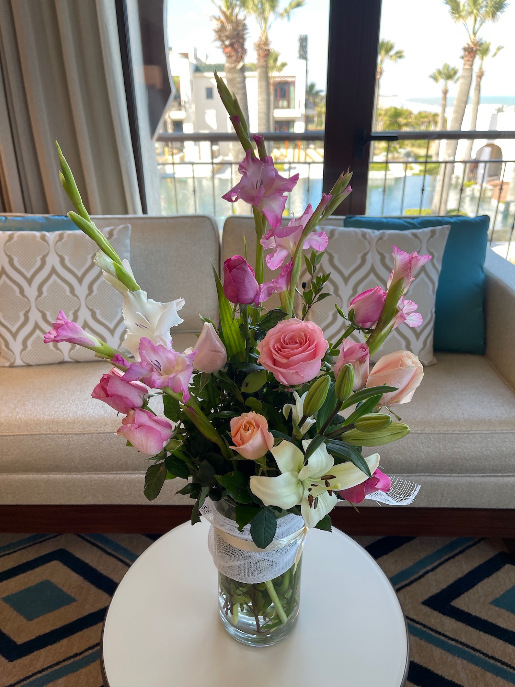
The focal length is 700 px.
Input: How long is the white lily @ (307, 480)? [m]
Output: 0.164 metres
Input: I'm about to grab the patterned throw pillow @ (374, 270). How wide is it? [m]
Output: 0.399 metres
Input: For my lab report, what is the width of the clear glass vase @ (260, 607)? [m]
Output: 0.107 metres
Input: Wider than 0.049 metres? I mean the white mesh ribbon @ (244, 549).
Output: Yes
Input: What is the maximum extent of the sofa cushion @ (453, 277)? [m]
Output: 0.443 metres
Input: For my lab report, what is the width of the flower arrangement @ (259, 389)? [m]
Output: 0.432 metres
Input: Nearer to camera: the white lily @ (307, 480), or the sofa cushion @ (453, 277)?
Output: The white lily
